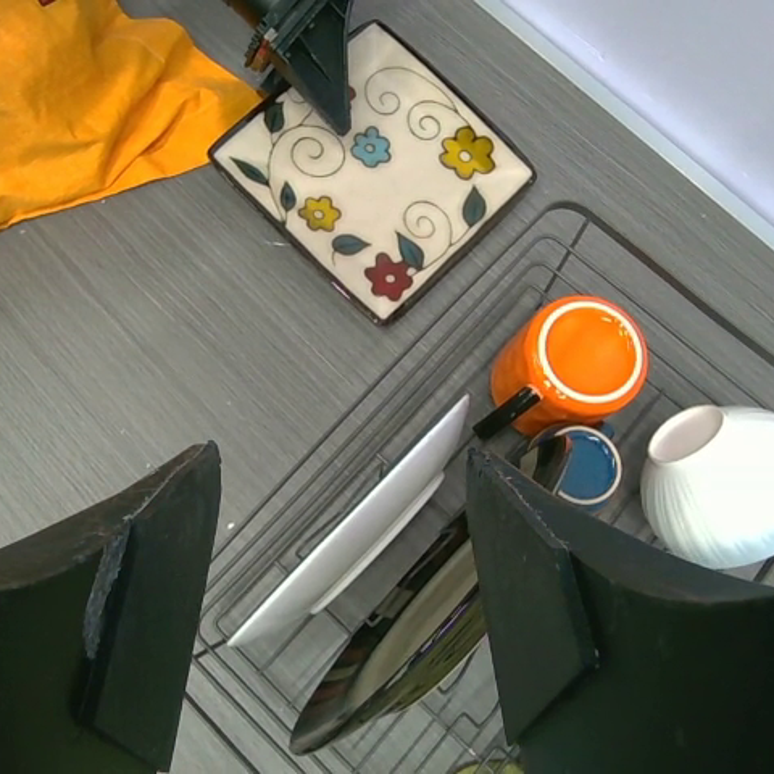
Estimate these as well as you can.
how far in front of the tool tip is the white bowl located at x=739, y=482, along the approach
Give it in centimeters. The white bowl located at x=739, y=482: 11.7 centimeters.
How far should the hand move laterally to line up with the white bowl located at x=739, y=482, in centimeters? Just about 23.6 centimeters to the right.
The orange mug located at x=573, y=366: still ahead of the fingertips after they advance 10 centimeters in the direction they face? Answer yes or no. Yes
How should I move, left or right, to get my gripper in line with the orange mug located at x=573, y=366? Going by the photo, right.
